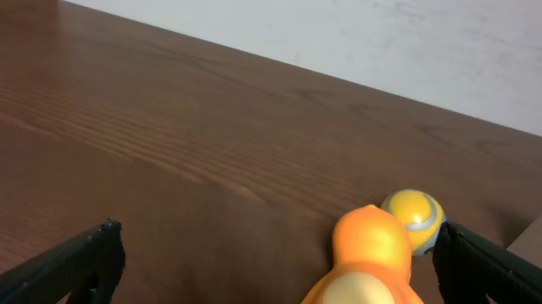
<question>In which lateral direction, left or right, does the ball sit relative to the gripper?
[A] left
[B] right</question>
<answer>[B]</answer>
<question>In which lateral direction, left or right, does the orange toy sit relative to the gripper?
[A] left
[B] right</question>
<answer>[B]</answer>
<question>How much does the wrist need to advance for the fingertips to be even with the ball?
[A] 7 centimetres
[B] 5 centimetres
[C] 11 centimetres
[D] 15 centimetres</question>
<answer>[D]</answer>
